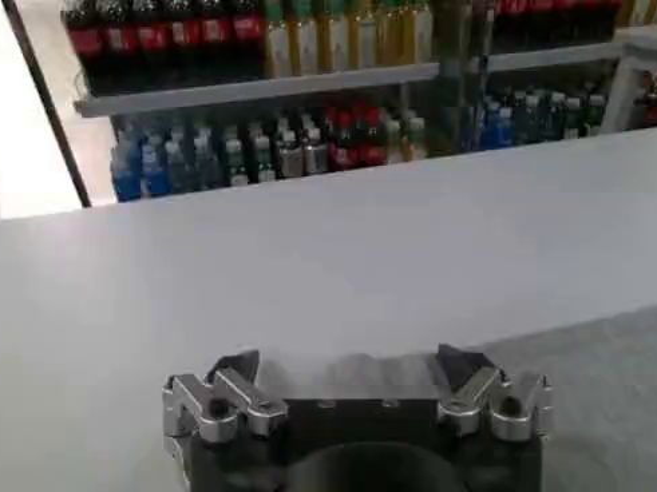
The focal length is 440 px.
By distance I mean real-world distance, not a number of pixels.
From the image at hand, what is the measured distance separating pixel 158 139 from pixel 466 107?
827mm

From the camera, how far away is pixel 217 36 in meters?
1.02

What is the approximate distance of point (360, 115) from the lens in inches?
47.86

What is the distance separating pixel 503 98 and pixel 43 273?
1347 mm

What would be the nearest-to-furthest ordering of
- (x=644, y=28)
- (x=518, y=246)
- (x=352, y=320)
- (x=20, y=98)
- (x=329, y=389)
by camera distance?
(x=329, y=389) < (x=352, y=320) < (x=518, y=246) < (x=644, y=28) < (x=20, y=98)

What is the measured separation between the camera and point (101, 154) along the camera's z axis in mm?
1527

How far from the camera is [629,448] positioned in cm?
18.0

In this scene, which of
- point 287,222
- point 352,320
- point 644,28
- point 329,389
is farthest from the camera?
point 644,28

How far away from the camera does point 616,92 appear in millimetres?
1110

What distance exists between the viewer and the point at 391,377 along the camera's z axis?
8.52 inches

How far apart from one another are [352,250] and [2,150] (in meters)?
1.87

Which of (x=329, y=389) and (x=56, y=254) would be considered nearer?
(x=329, y=389)

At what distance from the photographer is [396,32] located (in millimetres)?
1107

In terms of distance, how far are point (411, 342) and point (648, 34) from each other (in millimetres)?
1116

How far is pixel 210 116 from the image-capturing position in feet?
4.18

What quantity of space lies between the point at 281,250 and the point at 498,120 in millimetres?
1138

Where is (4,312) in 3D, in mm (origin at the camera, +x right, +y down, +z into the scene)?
(-204, 42, 273)

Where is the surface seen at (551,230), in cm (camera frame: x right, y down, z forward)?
(16.2, -1.1, 32.1)

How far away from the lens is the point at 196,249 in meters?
0.32

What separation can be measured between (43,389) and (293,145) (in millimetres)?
1022

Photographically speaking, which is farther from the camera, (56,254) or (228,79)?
(228,79)

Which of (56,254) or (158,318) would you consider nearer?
(158,318)

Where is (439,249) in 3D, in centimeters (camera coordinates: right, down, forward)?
(7.7, 0.2, 30.8)
